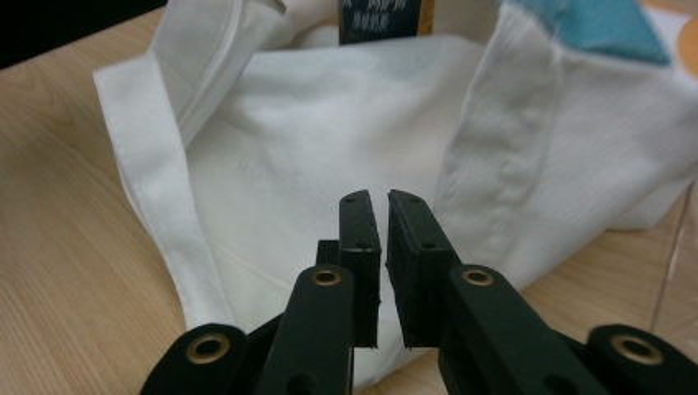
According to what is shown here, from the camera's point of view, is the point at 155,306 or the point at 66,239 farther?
the point at 66,239

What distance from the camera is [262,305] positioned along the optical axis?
128 mm

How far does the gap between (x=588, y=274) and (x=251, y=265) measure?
5.36 inches

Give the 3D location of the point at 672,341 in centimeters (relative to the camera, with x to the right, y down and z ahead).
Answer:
(11.1, 5.0, 12.2)

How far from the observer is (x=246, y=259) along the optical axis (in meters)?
0.15

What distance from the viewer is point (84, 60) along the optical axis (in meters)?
0.28

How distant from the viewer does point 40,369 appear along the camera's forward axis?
5.18 inches

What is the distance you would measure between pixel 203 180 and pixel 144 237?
0.04 metres

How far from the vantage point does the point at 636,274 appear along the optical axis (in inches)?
5.45

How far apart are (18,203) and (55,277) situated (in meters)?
0.06

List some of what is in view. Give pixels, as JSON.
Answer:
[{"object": "white cloth", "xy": [330, 140]}]

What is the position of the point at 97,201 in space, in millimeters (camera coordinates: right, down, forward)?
(-130, 2, 184)

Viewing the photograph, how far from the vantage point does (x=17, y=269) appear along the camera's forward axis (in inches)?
6.34

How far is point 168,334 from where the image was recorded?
0.14 metres

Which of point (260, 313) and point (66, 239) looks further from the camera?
point (66, 239)

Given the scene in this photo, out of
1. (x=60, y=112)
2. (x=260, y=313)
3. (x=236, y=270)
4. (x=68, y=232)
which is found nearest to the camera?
(x=260, y=313)

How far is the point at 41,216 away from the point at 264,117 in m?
0.12

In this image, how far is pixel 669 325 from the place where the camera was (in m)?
0.12
